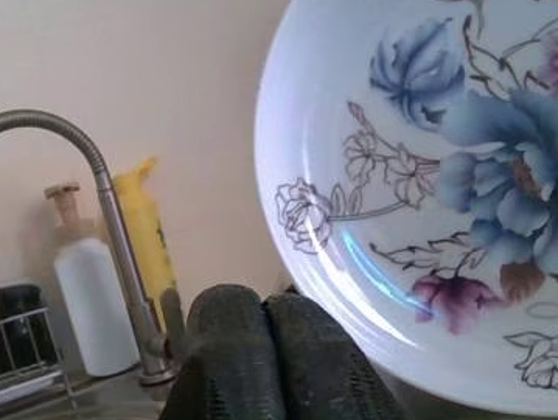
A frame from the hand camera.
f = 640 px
depth at pixel column 11, row 339	53.8 centimetres
greater camera distance (pixel column 334, row 360, pixel column 39, row 91)	pixel column 39, row 91
depth reading for pixel column 64, row 282	56.9 centimetres
pixel column 16, row 291 farther than pixel column 328, row 235 by	30.0 centimetres
real distance pixel column 39, row 91 to pixel column 16, row 291	20.5 centimetres
pixel column 90, row 374 camera distance	57.3 centimetres
